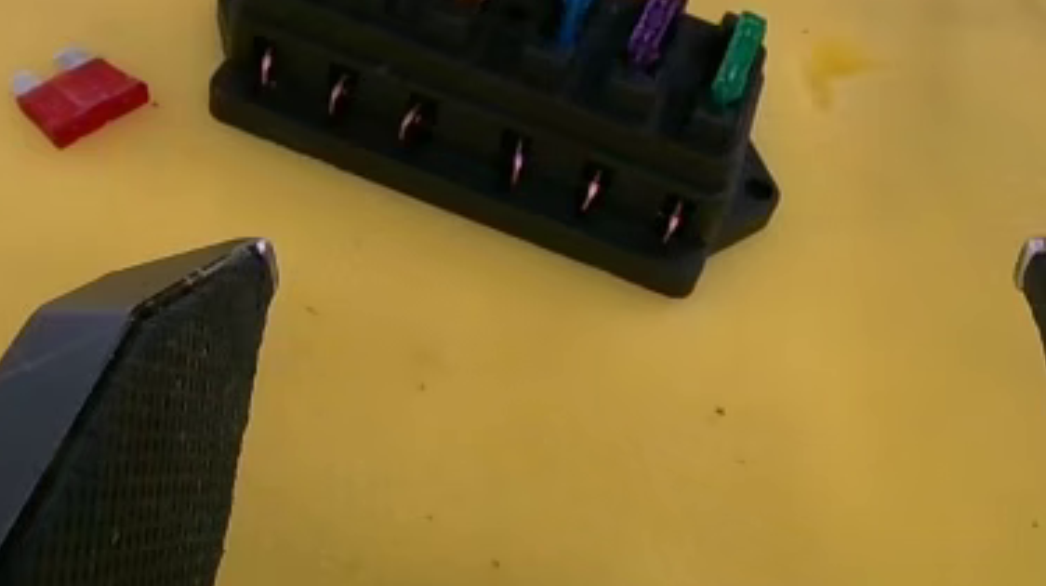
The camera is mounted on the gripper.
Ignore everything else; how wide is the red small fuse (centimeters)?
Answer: 1.8 centimeters
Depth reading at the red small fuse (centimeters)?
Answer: 19.8 centimeters
